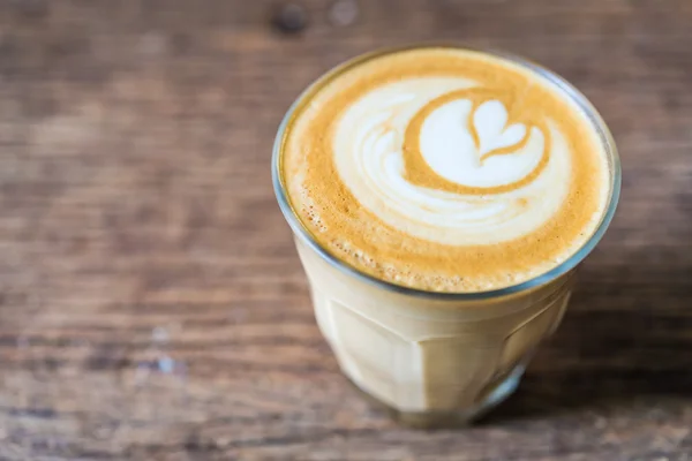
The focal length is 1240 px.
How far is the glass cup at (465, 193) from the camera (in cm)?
31.4
